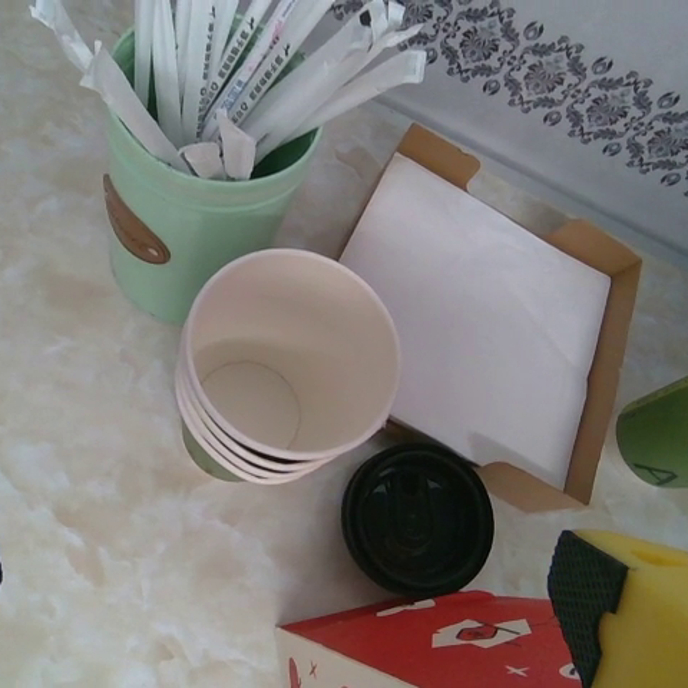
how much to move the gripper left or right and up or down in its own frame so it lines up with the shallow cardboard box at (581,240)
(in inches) 9.4 inches to the right; 1.7 inches down
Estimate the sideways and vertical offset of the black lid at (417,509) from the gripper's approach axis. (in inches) 3.5 inches to the right; 6.8 inches down
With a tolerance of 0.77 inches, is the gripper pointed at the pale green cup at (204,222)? No
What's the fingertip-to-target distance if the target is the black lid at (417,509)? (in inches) ~11.1 inches
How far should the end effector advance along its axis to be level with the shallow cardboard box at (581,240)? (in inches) ~14.2 inches
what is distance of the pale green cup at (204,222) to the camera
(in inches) ~10.6 inches
